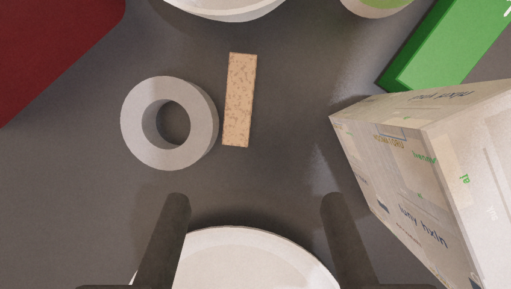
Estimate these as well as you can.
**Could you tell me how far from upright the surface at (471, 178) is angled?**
90 degrees

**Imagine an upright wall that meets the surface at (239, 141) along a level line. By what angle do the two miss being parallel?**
90 degrees

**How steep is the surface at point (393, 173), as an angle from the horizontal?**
90 degrees

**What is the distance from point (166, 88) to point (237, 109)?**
5 cm

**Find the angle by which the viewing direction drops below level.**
81 degrees

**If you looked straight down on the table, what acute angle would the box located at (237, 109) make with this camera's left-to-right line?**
84 degrees

